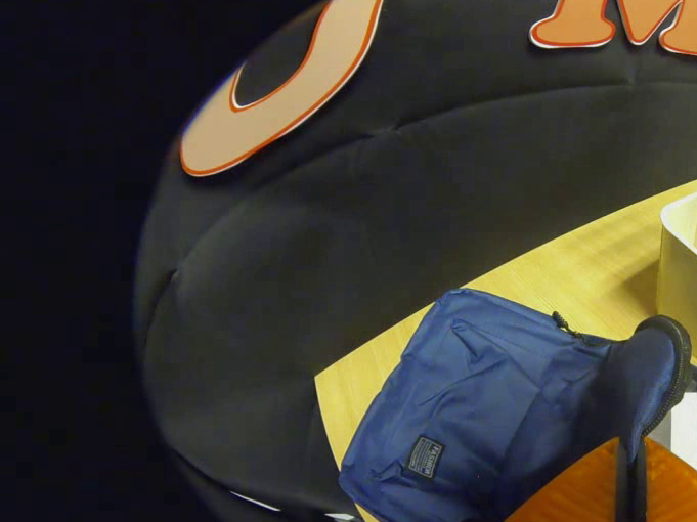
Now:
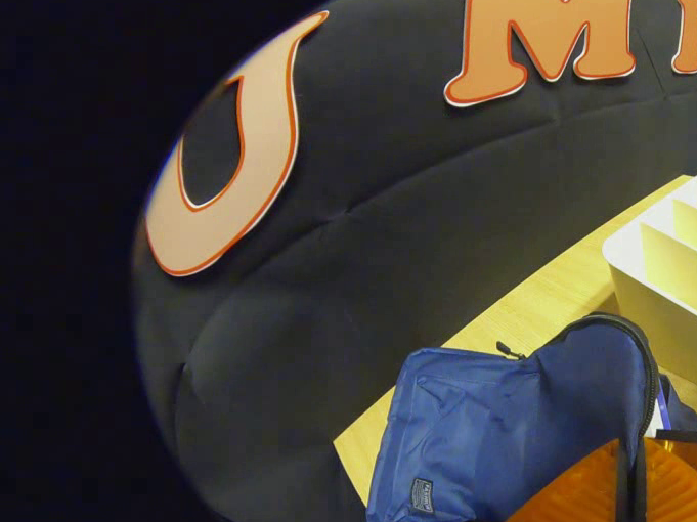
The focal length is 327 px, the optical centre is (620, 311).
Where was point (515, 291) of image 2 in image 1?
[544, 248]
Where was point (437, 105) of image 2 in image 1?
[520, 41]
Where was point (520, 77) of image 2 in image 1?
[607, 33]
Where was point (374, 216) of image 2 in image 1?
[421, 138]
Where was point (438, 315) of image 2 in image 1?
[462, 256]
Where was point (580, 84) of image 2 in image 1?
[661, 54]
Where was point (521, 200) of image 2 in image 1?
[576, 155]
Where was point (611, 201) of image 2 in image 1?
[661, 177]
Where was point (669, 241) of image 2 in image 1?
out of view
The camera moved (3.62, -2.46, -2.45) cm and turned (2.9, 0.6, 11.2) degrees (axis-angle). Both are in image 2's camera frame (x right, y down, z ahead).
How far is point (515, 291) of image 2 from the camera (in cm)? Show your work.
Same point in image 1: (544, 248)
Lens distortion: too large to triangulate
Depth ≈ 57.1 cm
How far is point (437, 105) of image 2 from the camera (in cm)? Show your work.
Same point in image 1: (520, 41)
Lens distortion: too large to triangulate
Depth ≈ 25.8 cm
